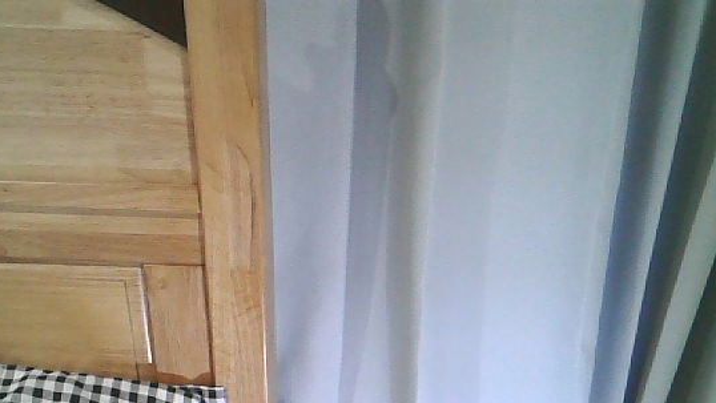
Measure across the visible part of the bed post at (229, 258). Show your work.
Actual span ~ 6.4 cm
Edges: (205, 260), (270, 257)
Span in the image = sqrt((270 - 205)**2 + (260 - 257)**2) = 65 px
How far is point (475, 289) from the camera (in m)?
0.798
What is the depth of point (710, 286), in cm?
93.3
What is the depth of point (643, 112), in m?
0.797
